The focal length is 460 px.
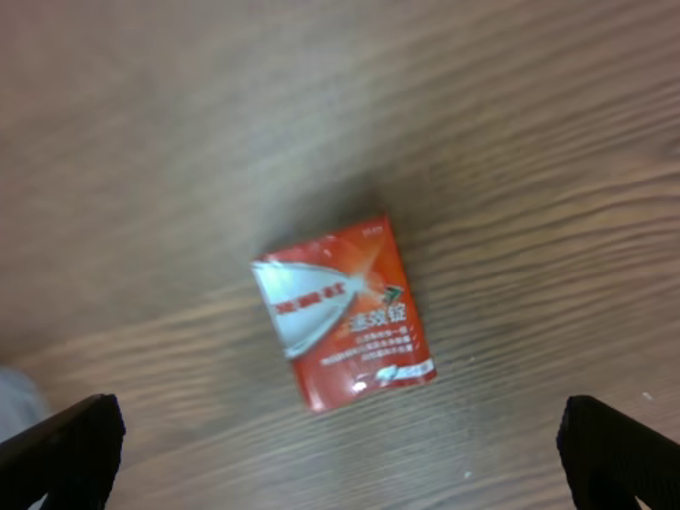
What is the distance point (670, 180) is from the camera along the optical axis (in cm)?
24.4

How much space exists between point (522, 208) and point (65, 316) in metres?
0.26

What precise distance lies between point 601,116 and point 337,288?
0.533 feet

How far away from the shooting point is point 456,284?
25.8 centimetres

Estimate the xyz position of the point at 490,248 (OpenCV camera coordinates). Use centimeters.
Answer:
(8.3, -0.4, 25.3)

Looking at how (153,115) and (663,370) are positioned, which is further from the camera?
(663,370)

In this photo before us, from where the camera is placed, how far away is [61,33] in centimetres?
22.9

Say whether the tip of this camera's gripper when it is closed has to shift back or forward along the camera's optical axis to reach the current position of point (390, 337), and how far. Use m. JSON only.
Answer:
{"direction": "forward", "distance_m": 0.137}

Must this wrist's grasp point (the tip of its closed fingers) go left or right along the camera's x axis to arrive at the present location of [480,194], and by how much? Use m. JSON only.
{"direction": "right", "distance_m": 0.077}

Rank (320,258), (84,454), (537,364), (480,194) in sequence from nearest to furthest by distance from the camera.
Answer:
(84,454), (320,258), (480,194), (537,364)

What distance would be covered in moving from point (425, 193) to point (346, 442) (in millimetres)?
156

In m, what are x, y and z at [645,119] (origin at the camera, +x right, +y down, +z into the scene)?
(0.158, -0.070, 0.238)

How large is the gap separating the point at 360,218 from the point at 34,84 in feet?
0.60

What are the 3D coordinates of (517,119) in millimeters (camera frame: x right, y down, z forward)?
(92, -70, 238)

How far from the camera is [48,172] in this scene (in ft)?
0.80

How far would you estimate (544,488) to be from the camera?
0.938 ft

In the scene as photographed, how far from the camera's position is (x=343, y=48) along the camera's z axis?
0.756 feet

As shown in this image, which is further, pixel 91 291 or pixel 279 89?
pixel 91 291

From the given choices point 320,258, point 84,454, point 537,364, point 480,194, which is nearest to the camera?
point 84,454

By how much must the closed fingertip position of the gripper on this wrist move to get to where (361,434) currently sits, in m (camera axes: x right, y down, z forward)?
(0.015, 0.074, 0.183)

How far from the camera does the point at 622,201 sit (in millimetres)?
247

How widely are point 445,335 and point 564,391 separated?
0.264ft

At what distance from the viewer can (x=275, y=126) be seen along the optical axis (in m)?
0.24

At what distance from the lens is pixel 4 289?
259 millimetres

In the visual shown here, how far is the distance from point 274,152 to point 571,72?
0.516ft

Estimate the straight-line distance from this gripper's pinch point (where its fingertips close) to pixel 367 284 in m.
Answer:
0.13
